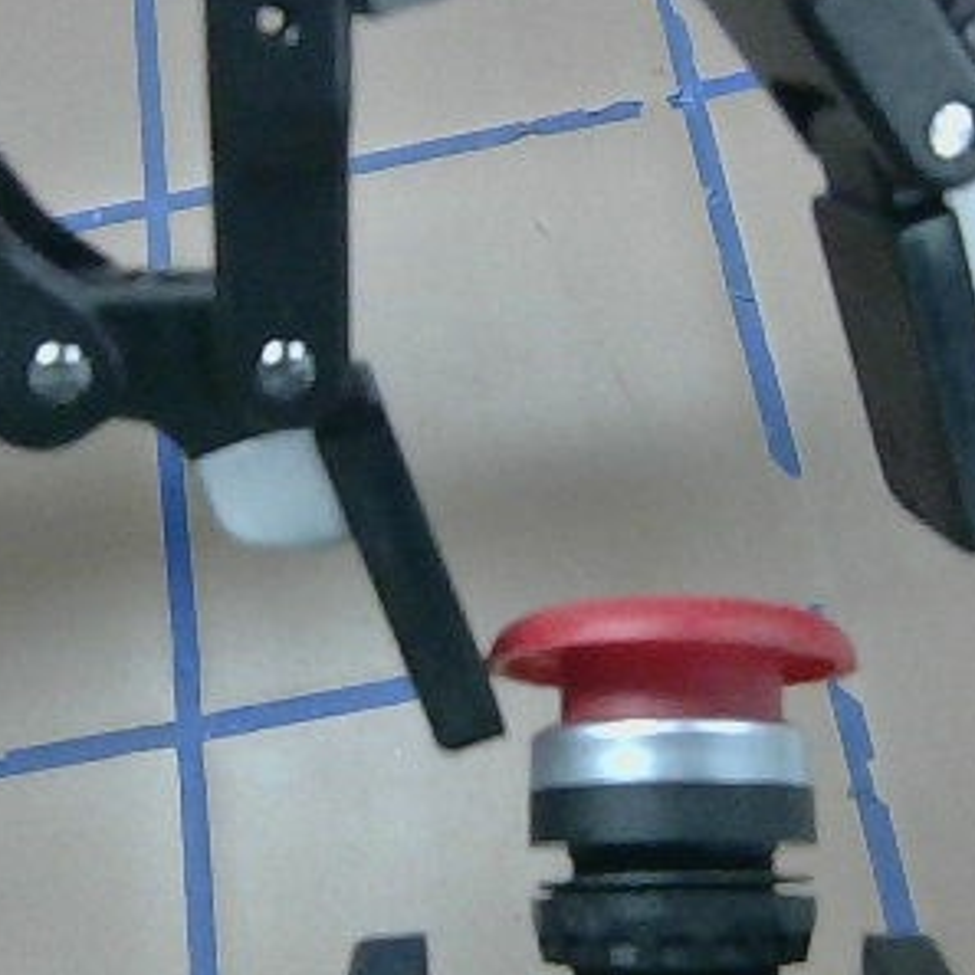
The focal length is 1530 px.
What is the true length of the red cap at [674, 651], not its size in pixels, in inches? 1.5 inches
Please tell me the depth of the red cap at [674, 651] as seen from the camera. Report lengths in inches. 6.1 inches
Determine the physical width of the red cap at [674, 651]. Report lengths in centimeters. 1.2 centimeters
